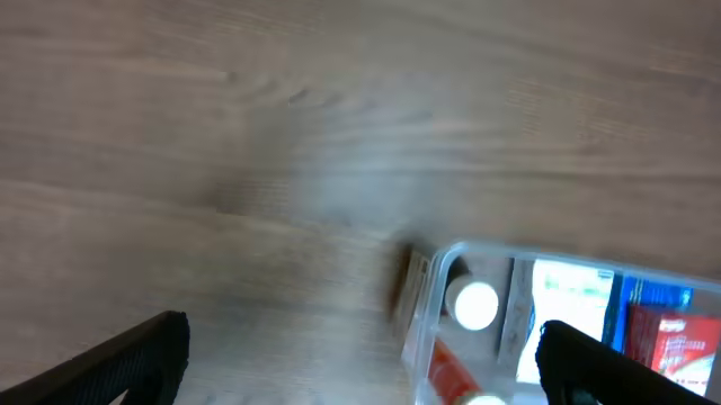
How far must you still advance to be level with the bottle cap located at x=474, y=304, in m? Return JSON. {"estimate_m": 0.112}
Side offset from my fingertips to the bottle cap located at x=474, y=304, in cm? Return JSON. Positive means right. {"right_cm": 7.3}
